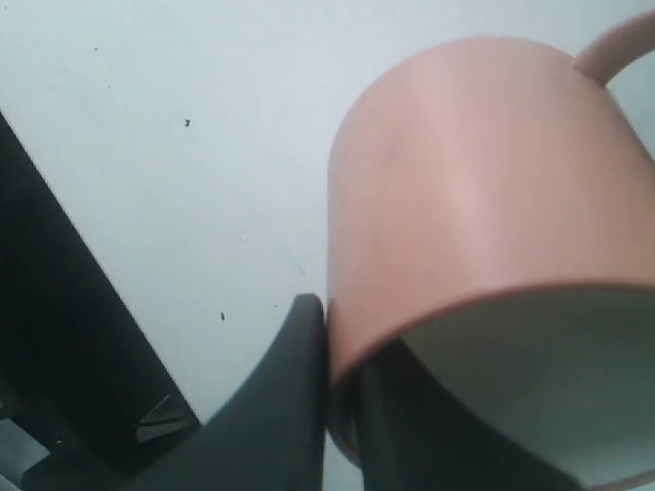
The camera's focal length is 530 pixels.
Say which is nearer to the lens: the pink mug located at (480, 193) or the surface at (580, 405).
the pink mug located at (480, 193)

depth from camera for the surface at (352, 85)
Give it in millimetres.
It's 229 mm away.

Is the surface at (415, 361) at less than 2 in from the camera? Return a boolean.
False

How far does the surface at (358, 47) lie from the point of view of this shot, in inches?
The surface at (358, 47) sits about 8.8 in away.

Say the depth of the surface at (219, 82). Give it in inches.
The surface at (219, 82) sits about 9.2 in away.

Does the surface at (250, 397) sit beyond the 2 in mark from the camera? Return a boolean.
True

